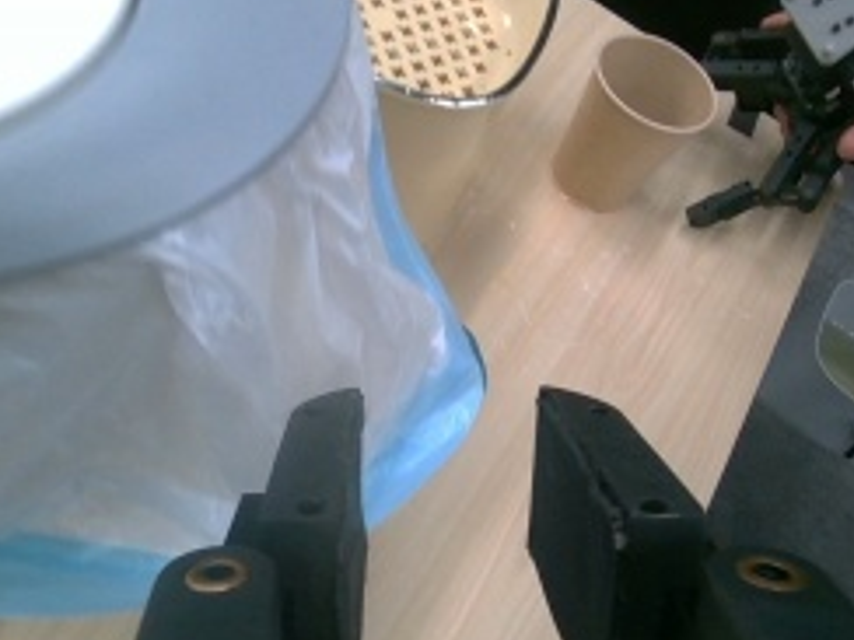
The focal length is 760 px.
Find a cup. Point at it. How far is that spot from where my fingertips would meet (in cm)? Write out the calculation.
Where the fingertips would meet: pixel (442, 456), depth ≈ 11.4 cm
Cup: pixel (607, 145), depth ≈ 42.4 cm
Ahead = object depth - fingertip depth = 42.4 - 11.4 = 31.0 cm
Right of the fingertips ≈ 11.8 cm
Down from the fingertips ≈ -15.4 cm
Total distance = √(ahead² + right² + down²) = √(31.0² + 11.8² + (-15.4)²) = 36.6 cm
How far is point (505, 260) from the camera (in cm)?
44.0
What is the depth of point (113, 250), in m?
0.105
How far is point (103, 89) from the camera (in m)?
0.107
